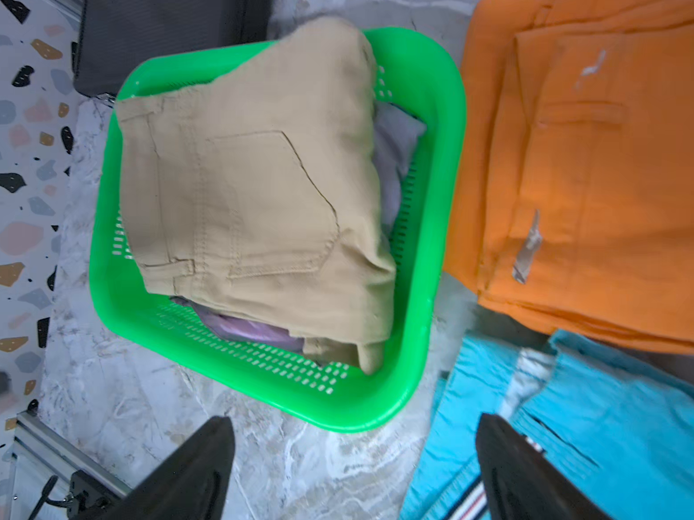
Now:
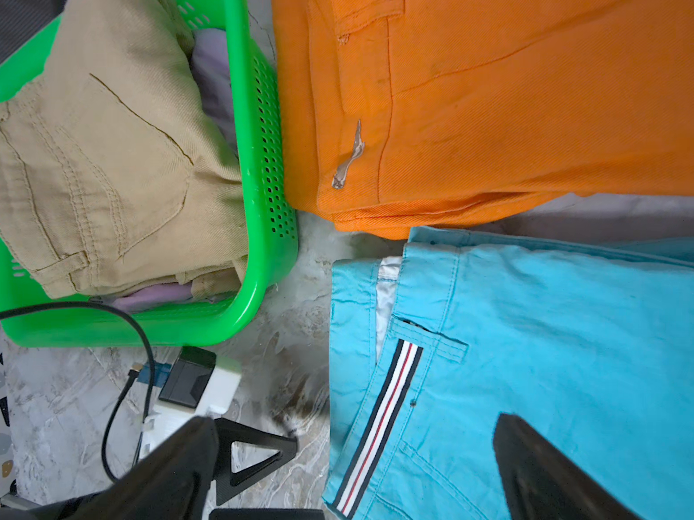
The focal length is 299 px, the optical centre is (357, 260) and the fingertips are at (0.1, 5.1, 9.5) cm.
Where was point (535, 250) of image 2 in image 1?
out of view
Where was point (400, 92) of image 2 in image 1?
[596, 201]
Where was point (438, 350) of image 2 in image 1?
[564, 460]
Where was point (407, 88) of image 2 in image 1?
[606, 200]
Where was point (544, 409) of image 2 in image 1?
out of view
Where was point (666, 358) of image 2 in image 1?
out of view
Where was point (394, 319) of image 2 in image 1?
[523, 413]
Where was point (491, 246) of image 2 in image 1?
[653, 382]
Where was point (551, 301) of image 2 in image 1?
out of view
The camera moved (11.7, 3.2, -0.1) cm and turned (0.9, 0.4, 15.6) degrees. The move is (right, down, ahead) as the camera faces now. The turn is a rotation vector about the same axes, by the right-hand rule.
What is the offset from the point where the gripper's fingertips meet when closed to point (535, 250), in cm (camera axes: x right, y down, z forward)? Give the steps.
Match in image 1: out of view, so can't triangulate
Estimated depth ≈ 18.6 cm
Right of the camera = (x − centre x) × depth / focal length = (535 − 357) × 18.6 / 299 = 11.1 cm
Down from the camera = (y − centre y) × depth / focal length = (250 − 260) × 18.6 / 299 = -0.6 cm
From the fingertips = (right, down, depth) − fingertips = (11.1, -0.6, 18.6) − (0.1, 5.1, 9.5) = (11.0, -5.7, 9.1) cm
If I closed now, would that point be between the fingertips? no
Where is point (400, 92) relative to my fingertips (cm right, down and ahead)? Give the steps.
Match in image 1: (596, 201)
Lens distortion: small
Without the rotation = (596, 201) rotated by (-0.9, -0.4, -15.6) degrees = (568, 145)
Shift in x = 568 − 400 = 168 px
Pixels from centre = 568 − 357 = 211 px
Depth = (focal length × move right − pixels from centre × move ahead) / shift = (299 × 11.7 − 211 × (-0.1)) / 168 = (3498.3 − (-21.1)) / 168 = 3519.4 / 168 = 20.9 cm
Right of the camera ≈ 3.0 cm
Down from the camera ≈ -10.9 cm
From the fingertips = (right, down, depth) − fingertips = (3.0, -10.9, 20.9) − (0.1, 5.1, 9.5) = (2.9, -16.0, 11.4) cm
If I closed now, would that point be between the fingertips? no
